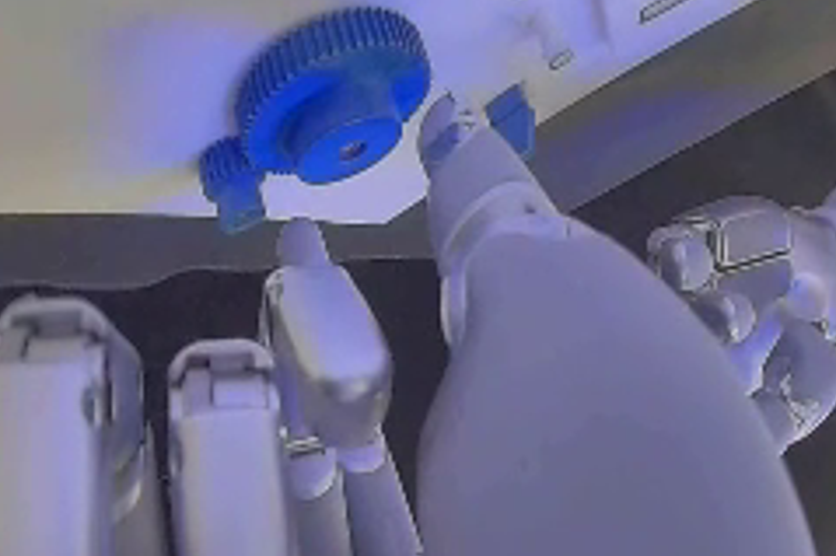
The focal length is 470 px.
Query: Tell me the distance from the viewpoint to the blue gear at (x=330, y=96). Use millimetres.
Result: Approximately 121 mm.
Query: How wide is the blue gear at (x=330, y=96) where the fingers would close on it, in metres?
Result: Approximately 0.056 m.
